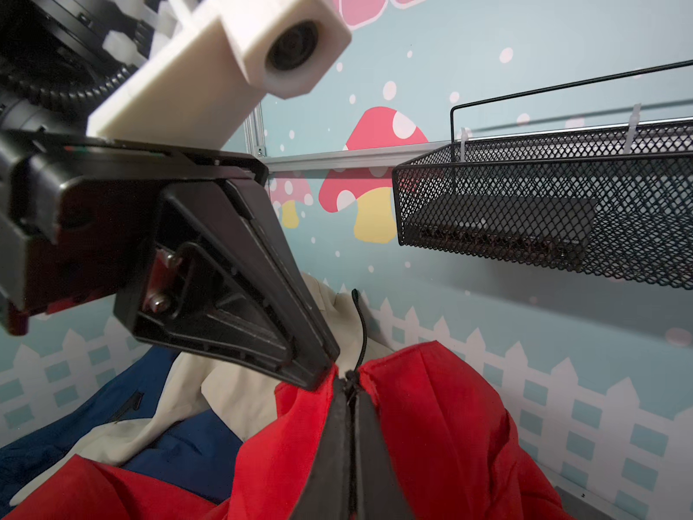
The depth of the point at (354, 300) is 633mm.
The distance from the camera to the point at (371, 47) is 493mm.
The point at (463, 69) sits 410mm from the camera.
